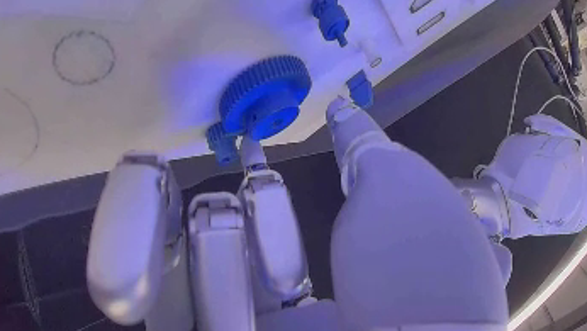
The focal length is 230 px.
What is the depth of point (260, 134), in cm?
14.5
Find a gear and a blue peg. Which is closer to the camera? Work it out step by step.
Gear: pixel (265, 93), depth ≈ 12.5 cm
Blue peg: pixel (330, 17), depth ≈ 9.6 cm
Depths: 9.6 < 12.5
Answer: blue peg
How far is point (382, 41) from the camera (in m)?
0.17
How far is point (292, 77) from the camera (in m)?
0.13
